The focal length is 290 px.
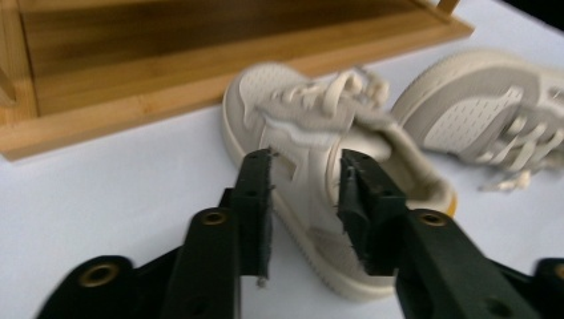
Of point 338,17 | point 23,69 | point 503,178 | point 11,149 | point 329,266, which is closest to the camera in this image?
point 329,266

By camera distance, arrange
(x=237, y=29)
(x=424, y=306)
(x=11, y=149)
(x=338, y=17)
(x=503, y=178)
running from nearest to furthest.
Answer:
(x=424, y=306)
(x=11, y=149)
(x=503, y=178)
(x=237, y=29)
(x=338, y=17)

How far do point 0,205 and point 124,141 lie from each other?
0.224 ft

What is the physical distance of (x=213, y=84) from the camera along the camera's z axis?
0.723ft

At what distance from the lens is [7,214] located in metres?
0.149

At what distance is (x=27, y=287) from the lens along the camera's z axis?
5.18 inches

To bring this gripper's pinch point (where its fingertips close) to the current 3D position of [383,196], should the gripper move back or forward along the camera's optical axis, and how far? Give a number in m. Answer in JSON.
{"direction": "back", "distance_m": 0.038}

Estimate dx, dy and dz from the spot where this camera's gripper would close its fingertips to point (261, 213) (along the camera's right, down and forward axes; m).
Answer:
(-0.015, 0.006, -0.039)

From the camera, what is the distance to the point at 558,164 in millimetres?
204

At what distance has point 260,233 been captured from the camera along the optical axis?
7.4cm

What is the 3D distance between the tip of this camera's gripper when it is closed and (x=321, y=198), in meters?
0.015

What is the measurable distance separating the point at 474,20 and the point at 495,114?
0.298 m

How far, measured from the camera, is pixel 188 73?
0.755ft

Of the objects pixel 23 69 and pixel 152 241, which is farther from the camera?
pixel 23 69

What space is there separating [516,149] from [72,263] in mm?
273

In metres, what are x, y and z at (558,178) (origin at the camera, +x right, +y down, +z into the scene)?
(0.224, 0.015, 0.232)

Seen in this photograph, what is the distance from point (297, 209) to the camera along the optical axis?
0.470ft

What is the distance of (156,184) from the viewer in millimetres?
173

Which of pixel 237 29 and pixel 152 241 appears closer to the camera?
pixel 152 241

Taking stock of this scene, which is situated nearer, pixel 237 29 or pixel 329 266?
pixel 329 266

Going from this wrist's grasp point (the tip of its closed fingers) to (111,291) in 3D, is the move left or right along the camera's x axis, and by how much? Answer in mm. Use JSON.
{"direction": "left", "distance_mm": 42}

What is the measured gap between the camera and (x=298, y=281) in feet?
0.500

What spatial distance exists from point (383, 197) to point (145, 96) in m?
0.184

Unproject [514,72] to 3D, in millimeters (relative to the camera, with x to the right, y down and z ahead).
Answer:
(141, -53, 174)

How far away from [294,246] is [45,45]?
243 millimetres

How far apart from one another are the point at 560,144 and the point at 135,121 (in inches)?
11.20

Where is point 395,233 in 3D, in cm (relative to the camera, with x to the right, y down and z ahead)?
(3.0, 2.0, 7.7)
